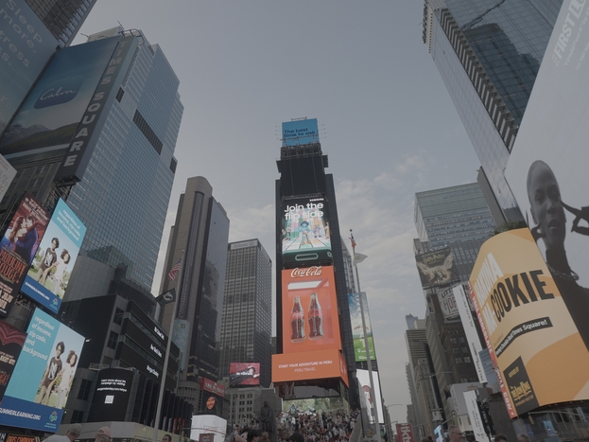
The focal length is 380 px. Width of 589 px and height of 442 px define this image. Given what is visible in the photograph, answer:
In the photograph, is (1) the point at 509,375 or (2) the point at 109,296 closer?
(1) the point at 509,375

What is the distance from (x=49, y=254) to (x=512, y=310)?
40.7 meters

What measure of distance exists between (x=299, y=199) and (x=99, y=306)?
130ft

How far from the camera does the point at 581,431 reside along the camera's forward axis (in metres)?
27.1

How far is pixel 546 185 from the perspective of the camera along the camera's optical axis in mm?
16650

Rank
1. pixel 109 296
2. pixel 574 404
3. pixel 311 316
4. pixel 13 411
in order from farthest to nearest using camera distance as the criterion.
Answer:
pixel 109 296
pixel 311 316
pixel 13 411
pixel 574 404

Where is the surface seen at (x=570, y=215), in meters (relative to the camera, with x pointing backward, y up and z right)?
(-14.97, 0.22, 10.93)

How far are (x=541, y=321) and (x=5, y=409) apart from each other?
43.0 m

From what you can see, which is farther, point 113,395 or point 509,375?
point 113,395

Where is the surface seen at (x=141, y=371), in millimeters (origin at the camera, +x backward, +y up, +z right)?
(-69801, -28072, -28617)

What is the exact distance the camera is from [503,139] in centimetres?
6910

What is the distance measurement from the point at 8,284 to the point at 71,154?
1444 centimetres

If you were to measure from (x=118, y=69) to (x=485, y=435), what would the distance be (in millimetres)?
53807

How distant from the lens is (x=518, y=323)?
29850mm

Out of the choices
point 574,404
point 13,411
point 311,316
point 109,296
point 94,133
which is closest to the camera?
point 574,404

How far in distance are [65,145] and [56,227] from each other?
8820mm

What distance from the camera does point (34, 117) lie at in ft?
134

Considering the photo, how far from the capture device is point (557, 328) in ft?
88.1

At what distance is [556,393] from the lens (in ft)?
85.0

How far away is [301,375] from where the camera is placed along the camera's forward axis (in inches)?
1713

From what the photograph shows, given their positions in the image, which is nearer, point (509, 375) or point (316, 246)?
point (509, 375)

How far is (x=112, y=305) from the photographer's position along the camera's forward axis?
65458 mm

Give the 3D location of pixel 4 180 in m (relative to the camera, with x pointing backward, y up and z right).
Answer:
(-30.38, 3.31, -23.67)
